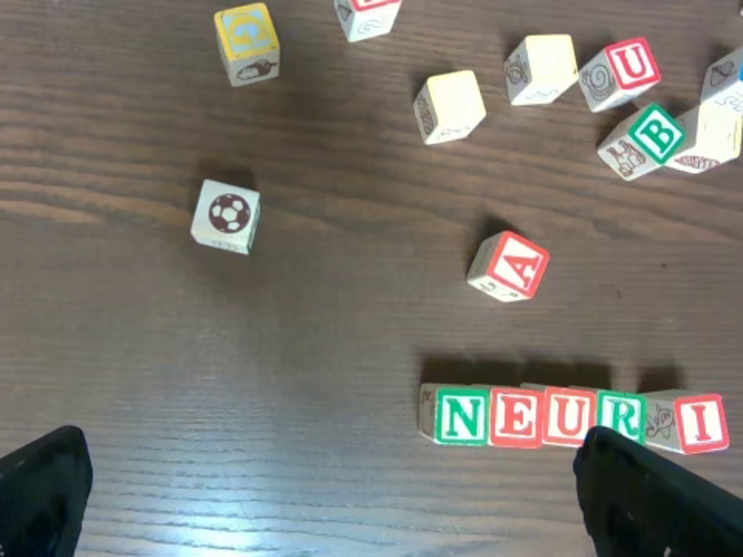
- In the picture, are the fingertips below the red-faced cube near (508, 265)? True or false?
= True.
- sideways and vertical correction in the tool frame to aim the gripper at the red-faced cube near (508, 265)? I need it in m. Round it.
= right by 0.10, down by 0.04
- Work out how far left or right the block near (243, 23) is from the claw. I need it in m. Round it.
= left by 0.05
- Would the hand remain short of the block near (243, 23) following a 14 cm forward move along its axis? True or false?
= True.
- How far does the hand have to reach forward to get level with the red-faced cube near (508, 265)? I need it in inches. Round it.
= 7
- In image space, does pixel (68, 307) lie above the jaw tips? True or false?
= True.
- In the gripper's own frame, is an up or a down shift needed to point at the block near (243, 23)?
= up
